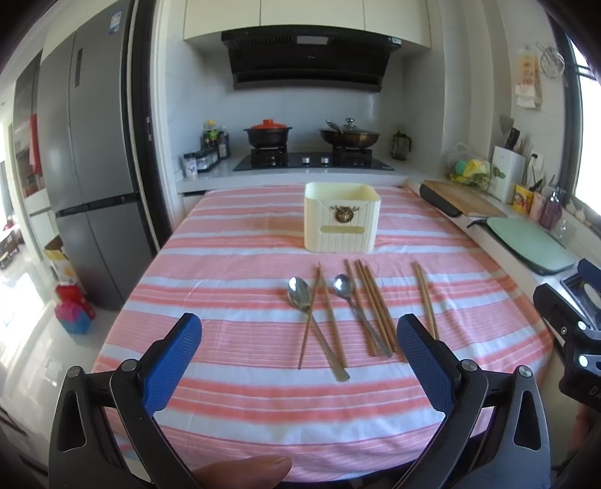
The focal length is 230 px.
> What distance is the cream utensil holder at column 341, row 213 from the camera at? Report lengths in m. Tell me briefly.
Approximately 0.464 meters.
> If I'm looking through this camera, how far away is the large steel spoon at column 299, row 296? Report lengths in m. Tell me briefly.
I'd say 0.381 meters.
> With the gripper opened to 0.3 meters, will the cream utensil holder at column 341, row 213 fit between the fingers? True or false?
true
